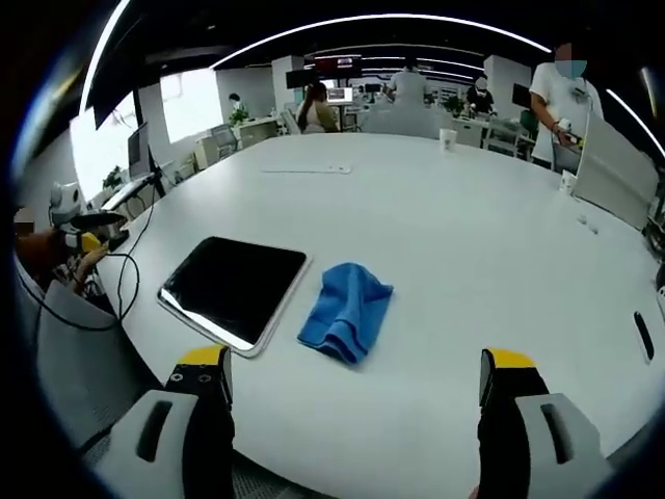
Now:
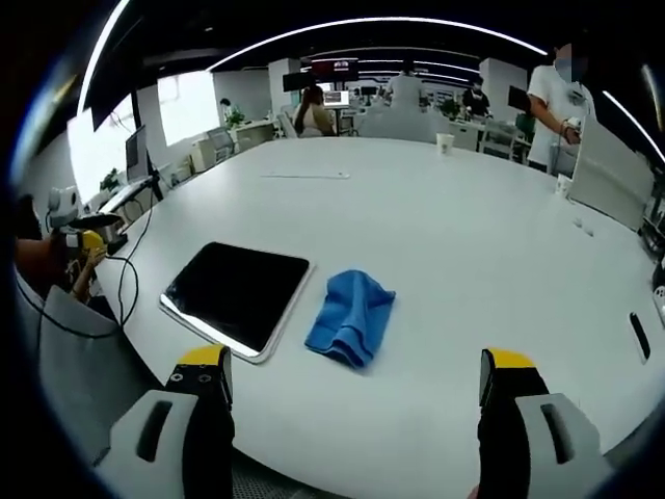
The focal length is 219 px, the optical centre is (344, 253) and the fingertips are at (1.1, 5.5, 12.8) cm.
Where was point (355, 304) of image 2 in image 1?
[350, 298]
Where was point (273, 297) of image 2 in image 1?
[269, 291]
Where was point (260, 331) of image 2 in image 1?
[254, 324]
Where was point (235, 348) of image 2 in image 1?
[230, 342]
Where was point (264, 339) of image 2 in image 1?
[258, 333]
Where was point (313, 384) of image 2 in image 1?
[305, 379]
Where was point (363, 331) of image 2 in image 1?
[356, 325]
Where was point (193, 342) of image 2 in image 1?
[192, 340]
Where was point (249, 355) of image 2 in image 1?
[243, 348]
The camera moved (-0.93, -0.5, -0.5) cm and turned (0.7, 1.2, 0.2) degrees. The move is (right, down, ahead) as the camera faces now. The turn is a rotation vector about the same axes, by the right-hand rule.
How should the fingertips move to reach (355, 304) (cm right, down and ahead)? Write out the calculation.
Match in image 1: (350, 298)
Lens distortion: small
Without the rotation = (350, 298) rotated by (-0.7, -1.2, -0.2) degrees = (346, 301)
Disparity in x = 346 − 355 = -9 px, too small to triangulate
Depth ≈ 22.1 cm
Right of the camera ≈ 1.1 cm
Down from the camera ≈ 5.3 cm
From the fingertips = (right, down, depth) − fingertips = (1.1, 5.3, 22.1) − (1.1, 5.5, 12.8) = (0.0, -0.2, 9.3) cm
Between the fingers? no
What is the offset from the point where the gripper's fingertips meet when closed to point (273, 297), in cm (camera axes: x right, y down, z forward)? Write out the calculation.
Match in image 1: (269, 291)
Lens distortion: small
Without the rotation = (269, 291) rotated by (-0.7, -1.2, -0.2) degrees = (264, 294)
Disparity in x = 264 − 273 = -9 px, too small to triangulate
Depth ≈ 25.9 cm
Right of the camera ≈ -8.8 cm
Down from the camera ≈ 5.5 cm
From the fingertips = (right, down, depth) − fingertips = (-8.8, 5.5, 25.9) − (1.1, 5.5, 12.8) = (-9.9, 0.0, 13.1) cm
Between the fingers? no
